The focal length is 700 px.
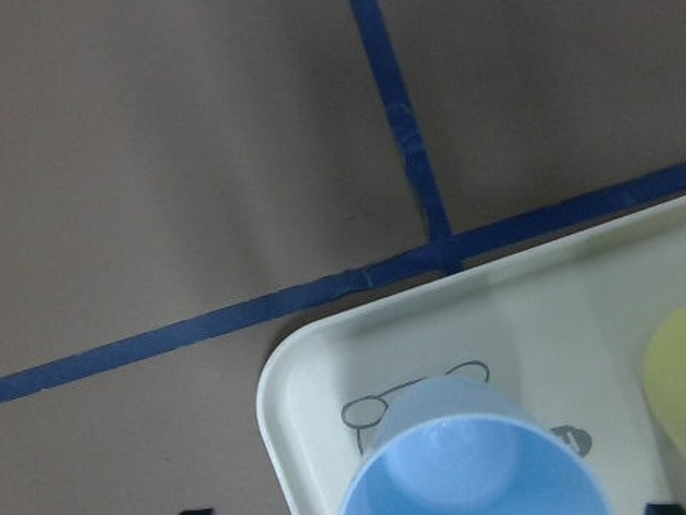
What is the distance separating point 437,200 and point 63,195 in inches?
5.79

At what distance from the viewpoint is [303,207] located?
0.275 meters

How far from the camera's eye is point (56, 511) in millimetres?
300

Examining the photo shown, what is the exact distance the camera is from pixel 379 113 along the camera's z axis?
26.8 cm

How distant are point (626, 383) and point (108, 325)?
20.6 centimetres

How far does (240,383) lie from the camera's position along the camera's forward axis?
285mm

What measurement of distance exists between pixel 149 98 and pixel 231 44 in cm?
3.8

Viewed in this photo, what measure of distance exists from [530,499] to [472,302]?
0.245ft

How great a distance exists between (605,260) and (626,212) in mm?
20

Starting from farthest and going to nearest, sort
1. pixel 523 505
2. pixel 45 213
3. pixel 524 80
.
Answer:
pixel 45 213 → pixel 524 80 → pixel 523 505

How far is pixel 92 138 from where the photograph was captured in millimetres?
279

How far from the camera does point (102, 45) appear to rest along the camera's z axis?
0.275 m

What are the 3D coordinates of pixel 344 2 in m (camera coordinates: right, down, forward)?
(0.001, -0.095, 0.264)

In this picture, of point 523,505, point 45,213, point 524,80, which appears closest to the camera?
point 523,505

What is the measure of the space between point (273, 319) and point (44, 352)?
9.6 centimetres

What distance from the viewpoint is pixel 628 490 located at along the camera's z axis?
0.265 m

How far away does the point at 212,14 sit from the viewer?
0.884 feet

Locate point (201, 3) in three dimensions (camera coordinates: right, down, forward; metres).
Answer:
(-0.053, -0.096, 0.269)

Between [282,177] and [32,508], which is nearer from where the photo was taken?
[282,177]

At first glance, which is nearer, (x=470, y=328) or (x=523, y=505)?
(x=523, y=505)

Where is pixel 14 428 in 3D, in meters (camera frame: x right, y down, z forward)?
(-0.136, 0.071, 0.297)

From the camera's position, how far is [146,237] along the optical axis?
28.2 cm

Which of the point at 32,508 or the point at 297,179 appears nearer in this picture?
the point at 297,179
